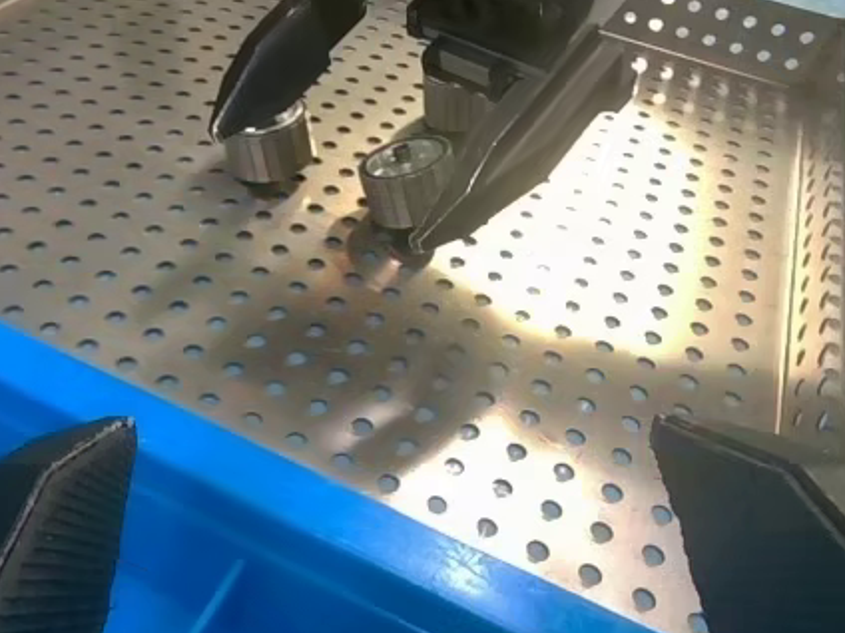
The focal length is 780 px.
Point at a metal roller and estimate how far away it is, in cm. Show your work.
Location: (264, 154)
Edges: (231, 172), (309, 132)
Size in pixels = √((309 − 231)² + (172 − 132)²) = 88 px
Real size ≈ 3.5 cm
Depth = focal length × real size / size in pixels = 780 × 3.5 / 88 = 31.0 cm
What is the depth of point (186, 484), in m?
0.153
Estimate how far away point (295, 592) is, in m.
0.157
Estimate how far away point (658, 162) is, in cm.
36.2
